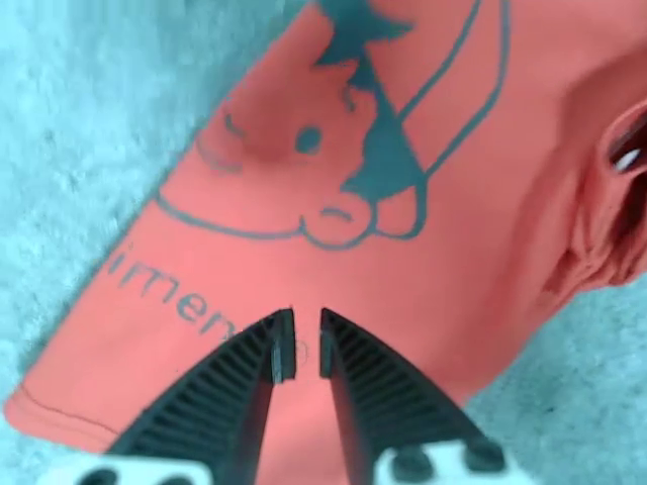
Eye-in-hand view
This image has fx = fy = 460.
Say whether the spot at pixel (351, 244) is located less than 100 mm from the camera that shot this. no
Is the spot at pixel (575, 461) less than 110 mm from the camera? no
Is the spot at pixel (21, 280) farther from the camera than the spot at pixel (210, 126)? yes
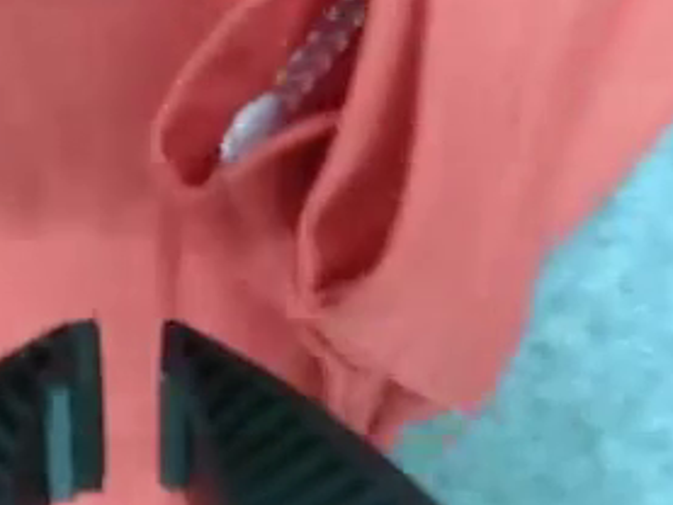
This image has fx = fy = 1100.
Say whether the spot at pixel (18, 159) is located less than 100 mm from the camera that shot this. no
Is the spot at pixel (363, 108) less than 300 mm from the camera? yes
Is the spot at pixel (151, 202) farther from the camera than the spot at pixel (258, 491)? yes
